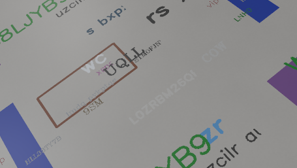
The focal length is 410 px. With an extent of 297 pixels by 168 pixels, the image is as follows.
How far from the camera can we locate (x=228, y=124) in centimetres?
14.8

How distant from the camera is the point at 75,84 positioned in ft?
0.58

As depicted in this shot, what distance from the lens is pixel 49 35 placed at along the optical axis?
0.20 meters

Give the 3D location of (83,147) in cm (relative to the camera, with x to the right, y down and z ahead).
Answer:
(-2.5, 2.4, 15.9)

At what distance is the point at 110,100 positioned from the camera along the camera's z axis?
168mm

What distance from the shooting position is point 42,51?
0.637 feet

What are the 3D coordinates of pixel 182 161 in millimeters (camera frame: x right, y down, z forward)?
(12, 27, 145)

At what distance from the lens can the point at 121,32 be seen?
18.7 centimetres

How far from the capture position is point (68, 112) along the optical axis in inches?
6.71

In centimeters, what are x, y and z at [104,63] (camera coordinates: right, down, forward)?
(-1.9, -0.9, 18.0)

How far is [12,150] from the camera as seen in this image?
0.17 meters

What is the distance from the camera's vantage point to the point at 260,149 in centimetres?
14.0
